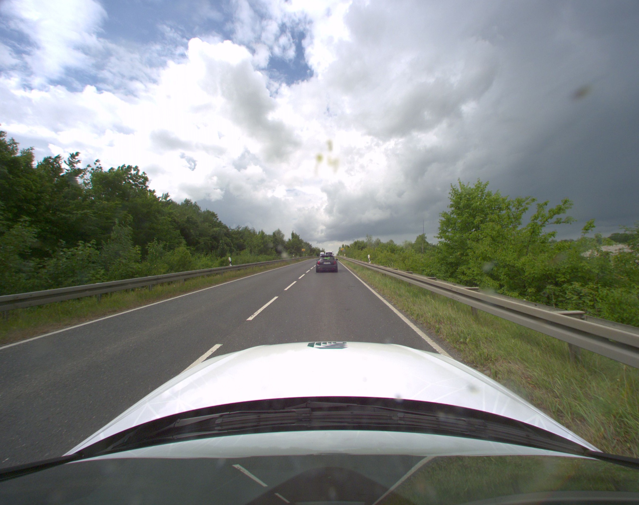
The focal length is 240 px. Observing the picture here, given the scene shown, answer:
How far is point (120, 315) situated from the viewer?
6095 mm

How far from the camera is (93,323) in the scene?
17.7 ft

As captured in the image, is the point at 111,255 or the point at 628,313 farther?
the point at 111,255

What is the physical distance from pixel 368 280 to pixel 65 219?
1687 centimetres

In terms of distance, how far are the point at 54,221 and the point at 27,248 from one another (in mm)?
8335

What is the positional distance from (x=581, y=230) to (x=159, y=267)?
1679 cm

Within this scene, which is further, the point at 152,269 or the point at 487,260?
the point at 152,269

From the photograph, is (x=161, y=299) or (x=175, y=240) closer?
(x=161, y=299)

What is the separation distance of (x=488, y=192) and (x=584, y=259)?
448cm

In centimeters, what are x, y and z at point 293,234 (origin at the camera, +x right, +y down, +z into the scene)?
(-996, -537, 7959)

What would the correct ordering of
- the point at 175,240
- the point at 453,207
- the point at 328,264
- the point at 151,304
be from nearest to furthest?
the point at 151,304, the point at 453,207, the point at 328,264, the point at 175,240

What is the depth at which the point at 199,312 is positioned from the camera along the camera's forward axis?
250 inches

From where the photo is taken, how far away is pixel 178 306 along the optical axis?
7170 mm

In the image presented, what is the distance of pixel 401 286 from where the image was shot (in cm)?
886

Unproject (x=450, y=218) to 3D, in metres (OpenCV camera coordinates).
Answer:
(5.45, -1.40, 10.31)

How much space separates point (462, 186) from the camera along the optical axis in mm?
10023

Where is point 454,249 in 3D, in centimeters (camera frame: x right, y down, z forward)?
(535, -7, 982)

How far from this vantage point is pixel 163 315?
608cm

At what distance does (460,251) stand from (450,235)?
0.80 meters

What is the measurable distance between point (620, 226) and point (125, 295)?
44.8 feet

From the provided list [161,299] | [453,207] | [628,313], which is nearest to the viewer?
[628,313]

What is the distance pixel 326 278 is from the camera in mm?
14415

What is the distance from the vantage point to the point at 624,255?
4589 millimetres
